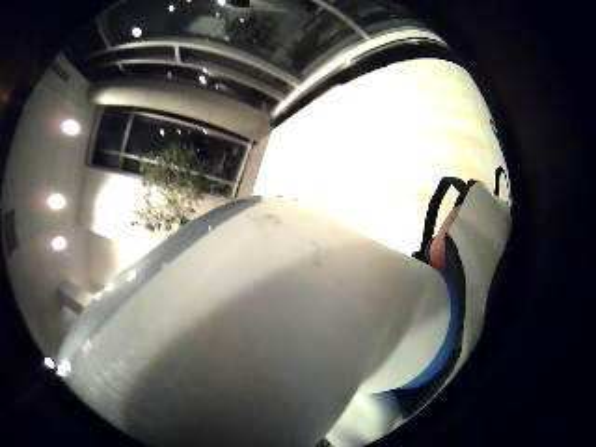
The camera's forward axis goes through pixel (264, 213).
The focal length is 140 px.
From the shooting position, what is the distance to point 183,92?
142.0 cm

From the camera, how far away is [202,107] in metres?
1.641
